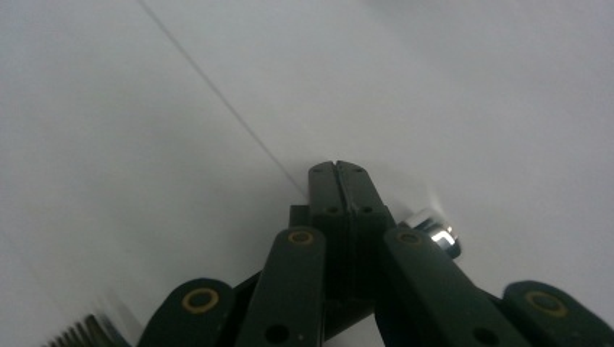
Taking depth into account, pixel <319, 151> and pixel <364, 226> are 45 millimeters apart.
Comparing pixel <467, 151> and pixel <343, 331>, the more distant object is pixel <467, 151>.
The depth of pixel <365, 328> is 92 millimeters.
The image puts pixel <527, 230> at a depth of 110 millimeters.
